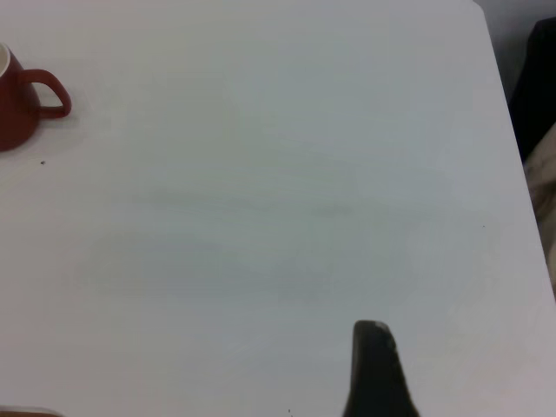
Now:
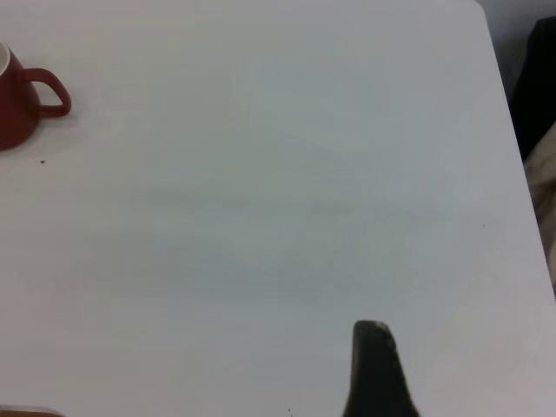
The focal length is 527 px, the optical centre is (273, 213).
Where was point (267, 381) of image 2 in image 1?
[266, 382]
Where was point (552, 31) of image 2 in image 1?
[551, 32]
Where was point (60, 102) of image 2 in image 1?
[60, 103]
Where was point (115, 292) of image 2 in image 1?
[114, 292]
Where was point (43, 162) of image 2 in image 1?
[42, 162]
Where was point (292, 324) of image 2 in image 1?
[291, 325]
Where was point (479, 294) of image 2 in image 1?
[478, 294]
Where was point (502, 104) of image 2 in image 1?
[501, 105]
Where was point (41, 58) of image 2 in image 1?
[41, 59]
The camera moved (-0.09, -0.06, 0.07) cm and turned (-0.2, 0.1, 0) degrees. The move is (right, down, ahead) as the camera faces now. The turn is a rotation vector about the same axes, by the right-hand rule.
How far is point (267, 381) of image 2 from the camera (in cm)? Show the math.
Match in image 1: (266, 382)
Lens distortion: small
Without the rotation = (266, 382) rotated by (0.2, -0.1, 0) degrees = (265, 380)
Parallax in x = 265 - 267 = -2 px, too small to triangulate
Depth ≈ 41.9 cm
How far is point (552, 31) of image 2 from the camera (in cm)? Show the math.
Match in image 1: (551, 32)
Lens distortion: small
Without the rotation = (551, 32) rotated by (0.2, -0.1, 0) degrees = (550, 30)
Parallax in x = 550 - 552 = -2 px, too small to triangulate
Depth ≈ 73.2 cm
